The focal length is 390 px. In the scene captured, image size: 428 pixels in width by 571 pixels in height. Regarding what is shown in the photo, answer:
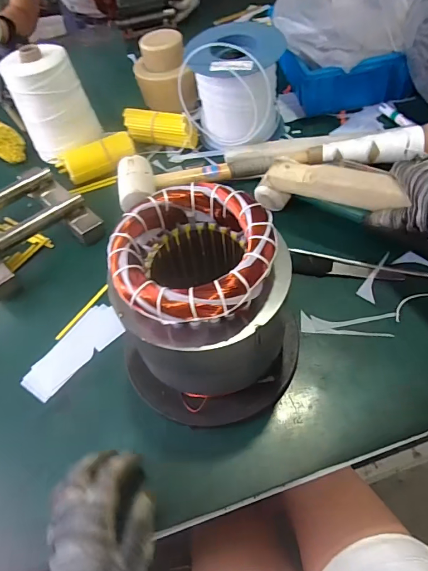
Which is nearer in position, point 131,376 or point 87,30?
point 131,376

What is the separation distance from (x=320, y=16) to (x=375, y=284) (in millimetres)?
422

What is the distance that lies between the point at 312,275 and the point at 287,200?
120mm

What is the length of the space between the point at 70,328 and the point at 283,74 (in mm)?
591

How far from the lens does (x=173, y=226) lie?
0.360 meters

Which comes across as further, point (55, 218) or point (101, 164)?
point (101, 164)

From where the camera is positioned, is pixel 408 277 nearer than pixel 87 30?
Yes

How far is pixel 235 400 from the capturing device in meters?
0.409

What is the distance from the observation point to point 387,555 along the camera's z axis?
0.453 m

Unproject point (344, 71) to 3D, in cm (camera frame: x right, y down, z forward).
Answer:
(20.4, -33.4, 60.6)

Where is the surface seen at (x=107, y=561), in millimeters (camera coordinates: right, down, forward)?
(-78, 202, 285)

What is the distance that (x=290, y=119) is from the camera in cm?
69.6

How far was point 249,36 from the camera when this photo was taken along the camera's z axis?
57.9 cm

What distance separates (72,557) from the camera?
290 mm

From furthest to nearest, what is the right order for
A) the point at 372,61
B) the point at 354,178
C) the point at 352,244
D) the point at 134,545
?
the point at 372,61 > the point at 352,244 > the point at 354,178 > the point at 134,545

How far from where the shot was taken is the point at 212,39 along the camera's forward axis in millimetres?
592

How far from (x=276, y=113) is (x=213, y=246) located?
15.52 inches

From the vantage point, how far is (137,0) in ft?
2.888

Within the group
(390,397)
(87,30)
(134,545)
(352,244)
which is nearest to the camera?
(134,545)

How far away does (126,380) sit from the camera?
432 mm

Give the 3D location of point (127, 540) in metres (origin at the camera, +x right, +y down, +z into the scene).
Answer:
(-0.068, 0.199, 0.304)

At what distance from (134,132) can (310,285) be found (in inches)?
15.89

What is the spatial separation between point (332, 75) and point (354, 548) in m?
0.670
